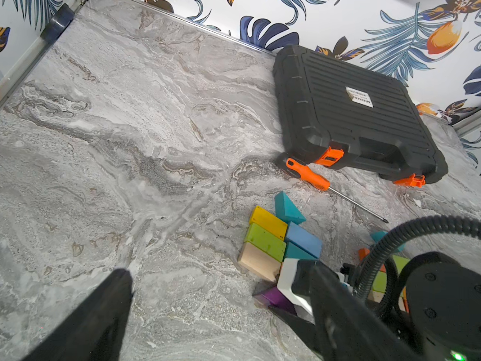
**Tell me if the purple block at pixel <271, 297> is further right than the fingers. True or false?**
True

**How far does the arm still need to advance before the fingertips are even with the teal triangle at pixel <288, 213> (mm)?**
245mm

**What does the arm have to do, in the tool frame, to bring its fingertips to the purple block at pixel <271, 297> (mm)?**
Right: 69mm, down: 241mm, forward: 148mm

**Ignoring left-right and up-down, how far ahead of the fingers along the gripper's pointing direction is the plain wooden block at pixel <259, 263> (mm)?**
179mm

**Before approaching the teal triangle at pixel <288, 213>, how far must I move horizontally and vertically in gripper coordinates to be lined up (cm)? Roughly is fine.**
Right: 11cm, down: 18cm

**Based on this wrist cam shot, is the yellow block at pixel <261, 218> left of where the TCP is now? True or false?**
False

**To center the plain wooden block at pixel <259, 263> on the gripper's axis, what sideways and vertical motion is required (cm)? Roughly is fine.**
Right: 5cm, down: 21cm

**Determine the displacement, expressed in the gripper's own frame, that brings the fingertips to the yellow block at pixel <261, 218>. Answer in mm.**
Right: 64mm, down: 185mm, forward: 236mm

